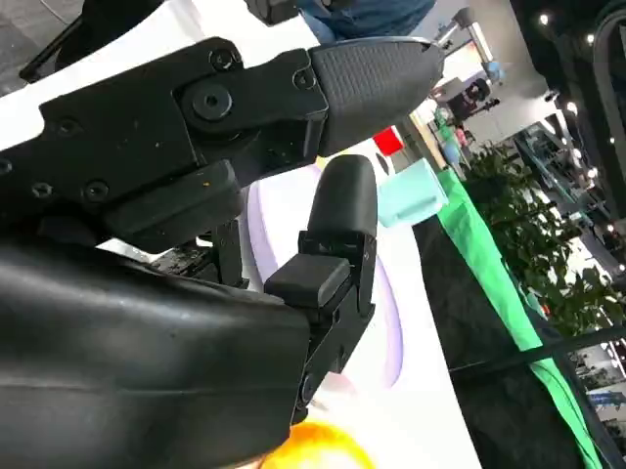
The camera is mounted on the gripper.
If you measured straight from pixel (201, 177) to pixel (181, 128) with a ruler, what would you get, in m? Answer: 0.009
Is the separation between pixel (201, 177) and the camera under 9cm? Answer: yes
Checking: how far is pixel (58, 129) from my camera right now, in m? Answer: 0.061
